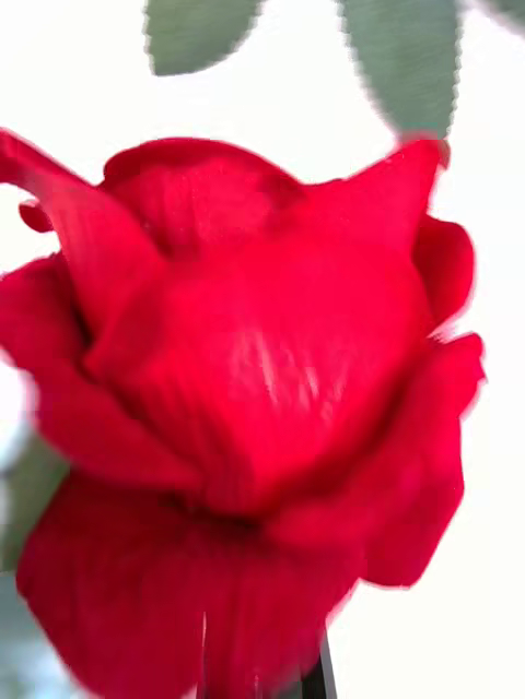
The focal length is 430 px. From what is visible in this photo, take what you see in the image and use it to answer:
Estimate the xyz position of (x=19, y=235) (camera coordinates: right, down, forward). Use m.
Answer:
(-0.062, -0.030, 0.111)

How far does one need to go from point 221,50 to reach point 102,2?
35 millimetres

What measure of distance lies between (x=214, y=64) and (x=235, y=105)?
1.2 cm

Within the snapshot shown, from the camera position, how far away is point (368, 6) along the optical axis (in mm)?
103

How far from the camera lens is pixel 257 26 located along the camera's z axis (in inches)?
4.22

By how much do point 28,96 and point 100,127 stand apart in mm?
21

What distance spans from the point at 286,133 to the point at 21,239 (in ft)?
0.240

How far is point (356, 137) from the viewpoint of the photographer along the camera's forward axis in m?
0.106

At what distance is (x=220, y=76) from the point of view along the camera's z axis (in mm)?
108

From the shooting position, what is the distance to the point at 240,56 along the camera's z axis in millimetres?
108

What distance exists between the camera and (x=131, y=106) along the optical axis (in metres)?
0.110

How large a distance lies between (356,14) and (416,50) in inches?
0.68

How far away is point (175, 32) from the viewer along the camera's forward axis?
10.7 cm

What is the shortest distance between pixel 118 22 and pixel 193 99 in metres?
0.029

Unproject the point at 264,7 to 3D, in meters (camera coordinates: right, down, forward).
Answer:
(0.002, -0.087, 0.107)

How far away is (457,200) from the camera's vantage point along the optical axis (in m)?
0.106

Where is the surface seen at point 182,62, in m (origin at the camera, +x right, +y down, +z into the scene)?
(-0.019, -0.073, 0.108)

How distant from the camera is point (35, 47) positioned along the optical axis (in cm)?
11.2
